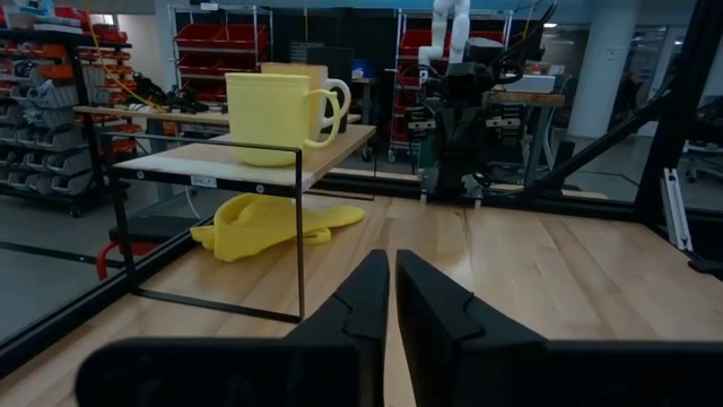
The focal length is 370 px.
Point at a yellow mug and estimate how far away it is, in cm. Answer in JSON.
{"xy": [269, 97], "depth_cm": 35.1}
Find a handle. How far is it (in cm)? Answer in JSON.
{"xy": [318, 145], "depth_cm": 38.9}
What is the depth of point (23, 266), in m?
2.000
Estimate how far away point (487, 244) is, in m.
0.571
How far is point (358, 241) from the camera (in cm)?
56.1
